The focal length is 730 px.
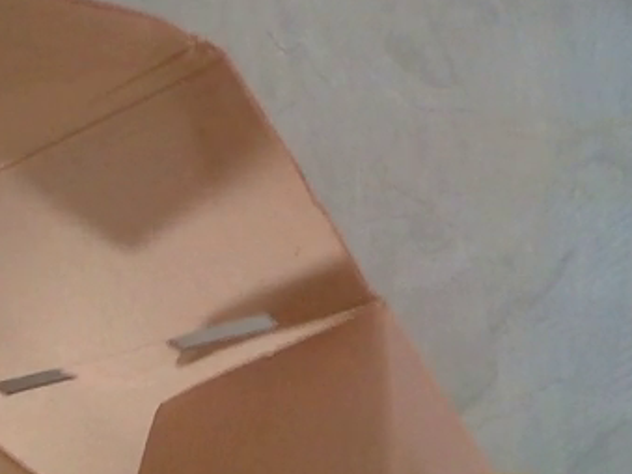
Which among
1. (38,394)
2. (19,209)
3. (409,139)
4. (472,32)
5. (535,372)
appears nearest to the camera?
(19,209)

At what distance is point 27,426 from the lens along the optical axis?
15.1 cm

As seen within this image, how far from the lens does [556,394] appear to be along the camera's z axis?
40.8cm

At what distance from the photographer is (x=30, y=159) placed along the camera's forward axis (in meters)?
0.101

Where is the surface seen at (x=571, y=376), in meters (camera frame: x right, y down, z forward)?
(0.140, 0.077, 0.422)

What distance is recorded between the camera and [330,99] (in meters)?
0.249

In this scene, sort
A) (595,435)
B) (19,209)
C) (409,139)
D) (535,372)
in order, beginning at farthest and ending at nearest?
1. (595,435)
2. (535,372)
3. (409,139)
4. (19,209)

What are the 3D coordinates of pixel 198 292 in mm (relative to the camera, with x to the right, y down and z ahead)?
(-19, 9, 116)

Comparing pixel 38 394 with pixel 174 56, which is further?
pixel 38 394

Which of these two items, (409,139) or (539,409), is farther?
(539,409)

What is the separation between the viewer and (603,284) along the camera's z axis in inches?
17.66

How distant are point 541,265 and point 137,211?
30.9 centimetres

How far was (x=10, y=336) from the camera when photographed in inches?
5.12

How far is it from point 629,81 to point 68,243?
0.421 metres

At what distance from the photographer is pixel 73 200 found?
0.106m

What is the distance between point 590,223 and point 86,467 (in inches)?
13.42

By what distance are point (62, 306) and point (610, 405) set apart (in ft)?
1.400

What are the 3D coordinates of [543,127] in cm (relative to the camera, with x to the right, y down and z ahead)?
(11.0, -5.3, 37.3)

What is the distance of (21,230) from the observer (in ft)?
0.364

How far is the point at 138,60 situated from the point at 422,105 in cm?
21.9

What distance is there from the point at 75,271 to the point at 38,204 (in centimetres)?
1.4

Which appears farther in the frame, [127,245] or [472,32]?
[472,32]

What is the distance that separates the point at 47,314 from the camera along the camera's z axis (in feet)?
0.409
